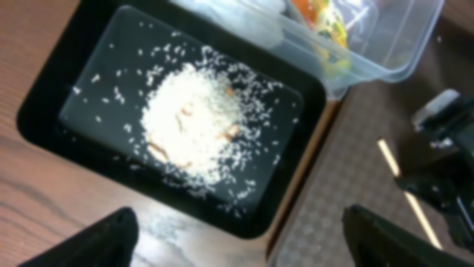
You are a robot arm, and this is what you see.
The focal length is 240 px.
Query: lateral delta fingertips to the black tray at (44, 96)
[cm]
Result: 19.7 cm left
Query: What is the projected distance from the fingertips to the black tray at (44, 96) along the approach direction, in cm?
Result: 16.3 cm
